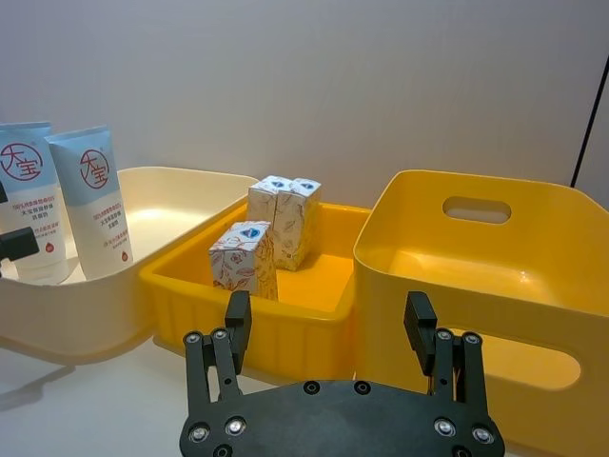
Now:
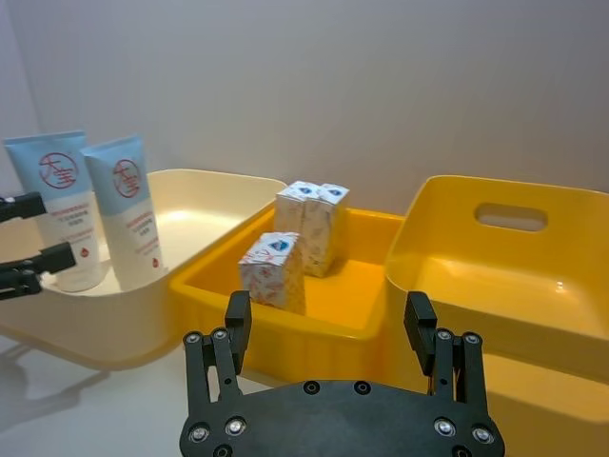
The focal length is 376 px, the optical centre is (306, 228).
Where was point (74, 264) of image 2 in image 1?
[38, 251]
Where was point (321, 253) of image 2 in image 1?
[293, 246]
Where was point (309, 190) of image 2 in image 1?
[282, 184]
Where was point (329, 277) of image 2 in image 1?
[302, 270]
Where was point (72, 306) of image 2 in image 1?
[35, 296]
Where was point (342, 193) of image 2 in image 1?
[314, 187]
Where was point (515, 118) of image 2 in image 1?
[478, 114]
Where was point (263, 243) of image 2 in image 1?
[234, 231]
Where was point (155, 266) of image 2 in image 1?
[124, 259]
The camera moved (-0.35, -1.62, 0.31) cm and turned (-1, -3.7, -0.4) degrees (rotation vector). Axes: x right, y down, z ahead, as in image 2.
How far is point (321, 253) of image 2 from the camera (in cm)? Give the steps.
In image 1: (293, 246)
Lens distortion: small
Corrected for the turn = (293, 246) rotated by (1, 3.7, 0.4) degrees = (317, 239)
Disparity in y = 239 - 253 = -14 px
Pixels from centre = 239 - 228 = 11 px
Depth = (focal length * move down - pixels from centre * move ahead) / disparity = (376 * (-1.62) - 11 * 0.31) / (-14) = (-609.12 - 3.41) / (-14) = -612.53 / (-14) = 43.8 cm
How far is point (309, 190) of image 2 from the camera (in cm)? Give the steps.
In image 1: (282, 184)
Lens distortion: small
Corrected for the turn = (282, 184) rotated by (1, 3.7, 0.4) degrees = (307, 177)
Disparity in y = 177 - 190 = -13 px
Pixels from centre = 177 - 228 = -51 px
Depth = (focal length * move down - pixels from centre * move ahead) / disparity = (376 * (-1.62) - (-51) * 0.31) / (-13) = (-609.12 - (-15.81)) / (-13) = -593.31 / (-13) = 45.6 cm
